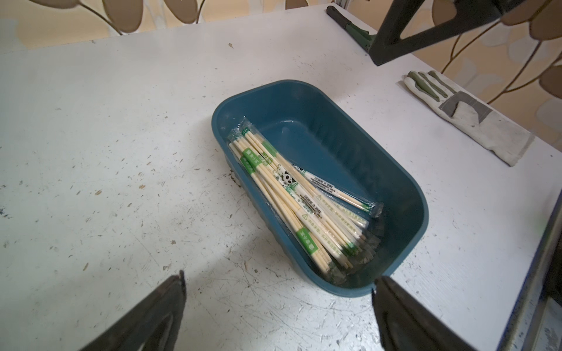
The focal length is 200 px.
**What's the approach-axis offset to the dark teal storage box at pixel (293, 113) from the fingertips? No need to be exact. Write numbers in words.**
Twenty-eight centimetres

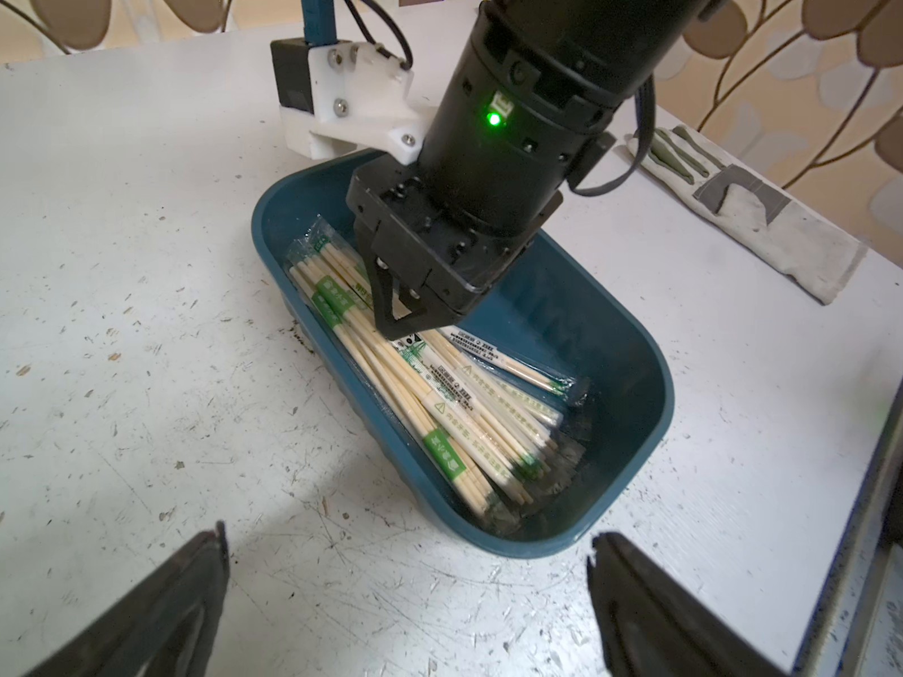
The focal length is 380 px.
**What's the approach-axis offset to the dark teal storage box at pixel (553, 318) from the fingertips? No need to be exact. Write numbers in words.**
Nineteen centimetres

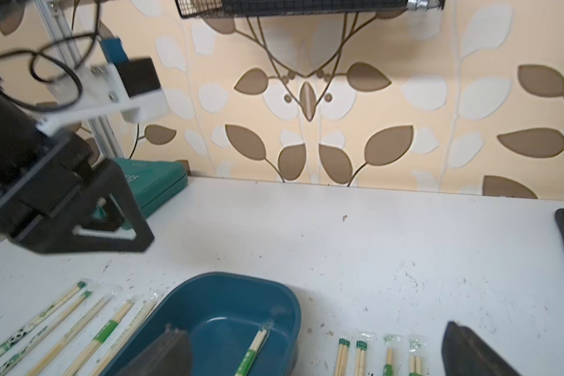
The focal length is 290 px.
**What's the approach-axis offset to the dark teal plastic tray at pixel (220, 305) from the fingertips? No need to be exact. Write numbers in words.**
Twenty centimetres

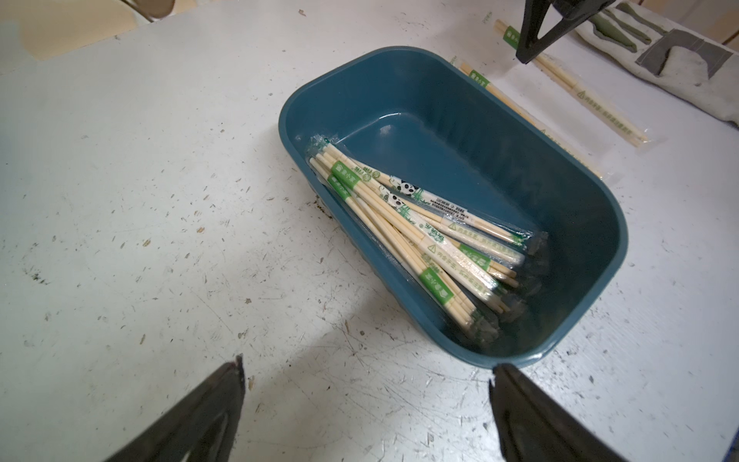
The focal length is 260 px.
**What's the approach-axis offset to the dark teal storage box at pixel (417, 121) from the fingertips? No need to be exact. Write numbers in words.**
Twenty-five centimetres

